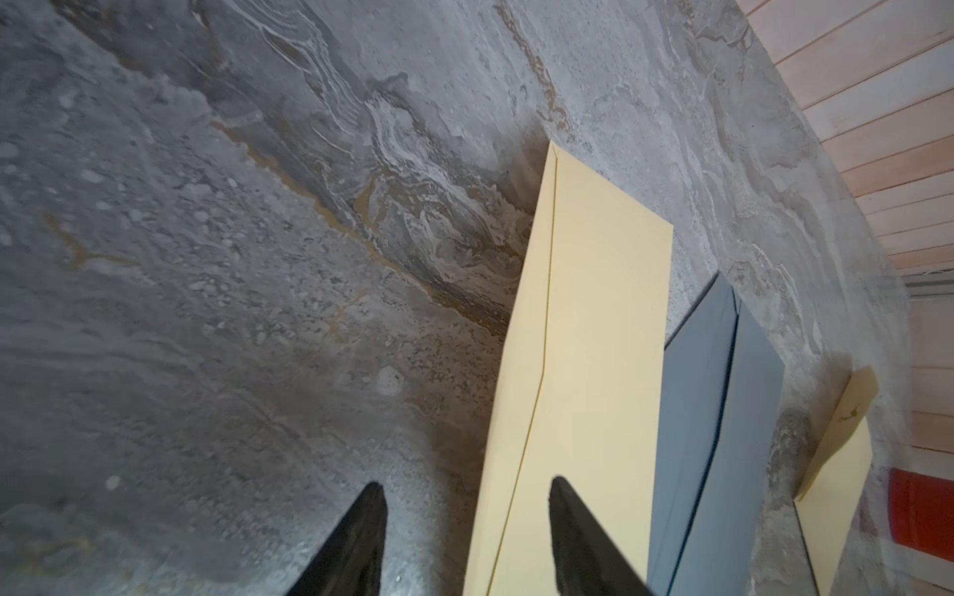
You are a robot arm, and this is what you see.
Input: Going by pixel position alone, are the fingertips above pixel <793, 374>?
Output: no
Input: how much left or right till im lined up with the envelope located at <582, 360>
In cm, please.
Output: right: 5.8
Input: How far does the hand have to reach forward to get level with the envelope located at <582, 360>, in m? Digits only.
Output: 0.078
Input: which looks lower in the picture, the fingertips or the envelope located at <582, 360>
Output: the fingertips
